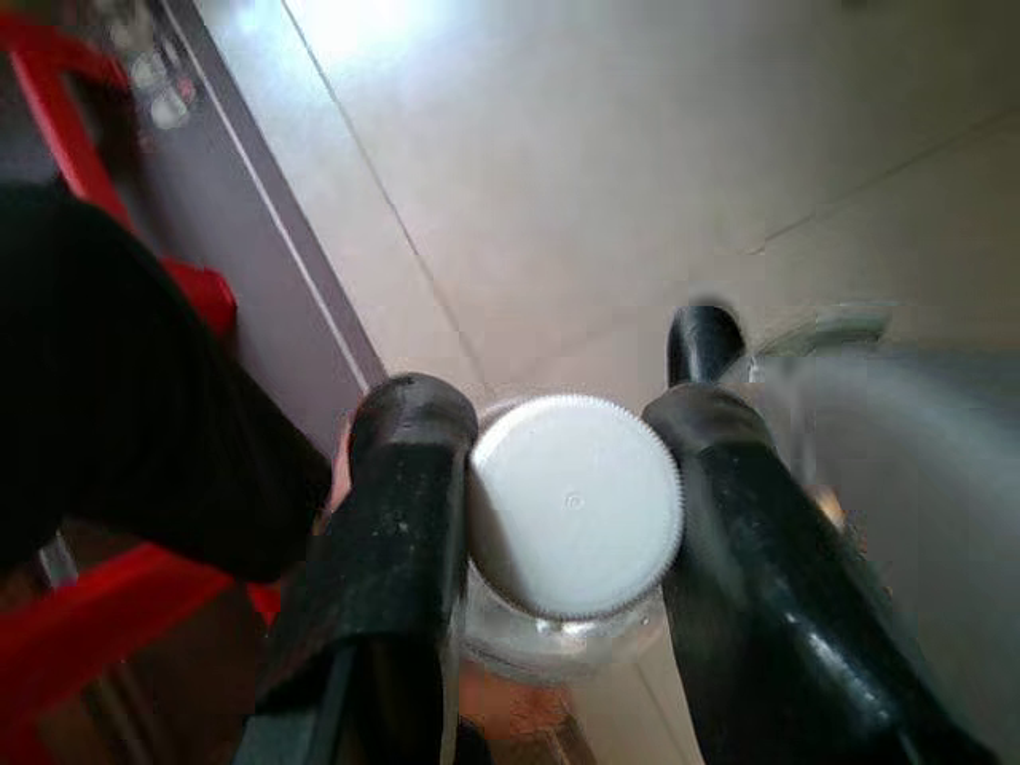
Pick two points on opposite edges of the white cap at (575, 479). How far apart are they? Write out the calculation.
True size ~ 2.7 cm
Opposite edges: (575, 396), (575, 619)
Size in the image = 619 - 396 = 223 px
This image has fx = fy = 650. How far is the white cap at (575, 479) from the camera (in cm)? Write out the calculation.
Depth = focal length * true size / size in the image = 650 * 2.7 / 223 = 7.9 cm
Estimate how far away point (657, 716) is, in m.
0.697
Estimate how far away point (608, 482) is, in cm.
7.7
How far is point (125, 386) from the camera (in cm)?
30.2
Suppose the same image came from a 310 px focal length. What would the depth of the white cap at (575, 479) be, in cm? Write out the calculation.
Depth = focal length * true size / size in the image = 310 * 2.7 / 223 = 3.8 cm
